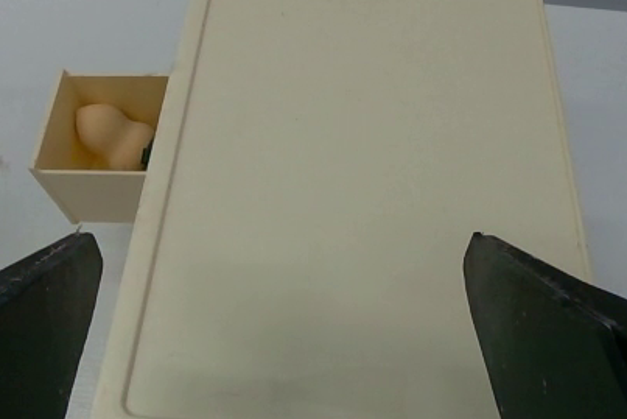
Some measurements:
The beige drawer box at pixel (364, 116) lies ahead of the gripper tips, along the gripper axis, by 103 mm.
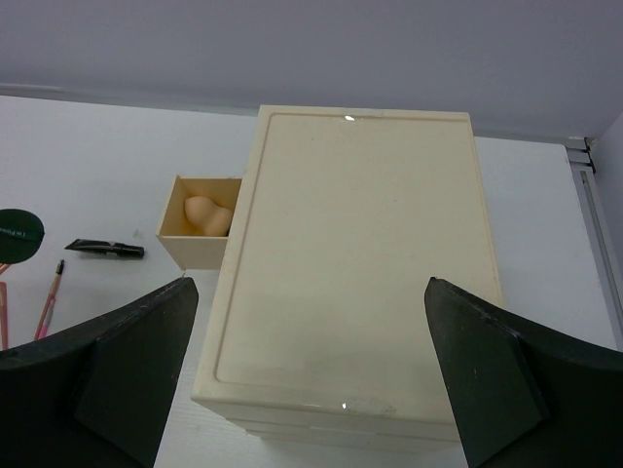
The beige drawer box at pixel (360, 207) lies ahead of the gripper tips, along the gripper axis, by 103 mm.
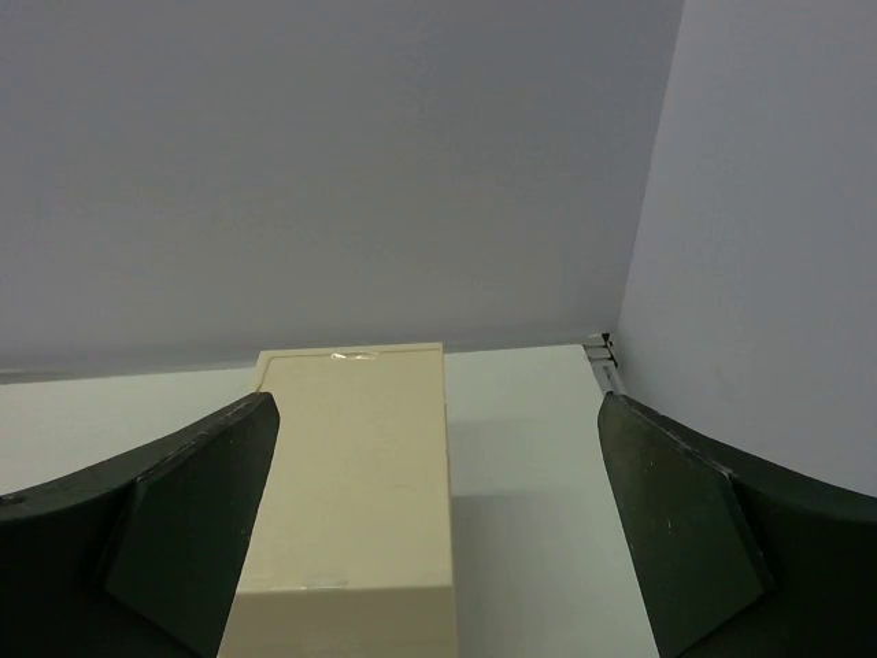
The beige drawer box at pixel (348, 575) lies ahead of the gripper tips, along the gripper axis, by 19 mm.
